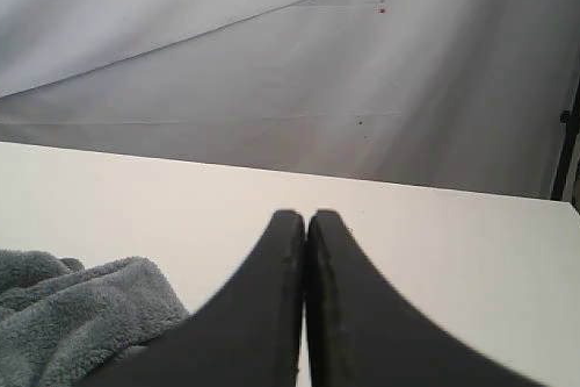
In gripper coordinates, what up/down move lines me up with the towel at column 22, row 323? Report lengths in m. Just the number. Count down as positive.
0.155
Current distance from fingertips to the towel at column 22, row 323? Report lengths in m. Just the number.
0.285
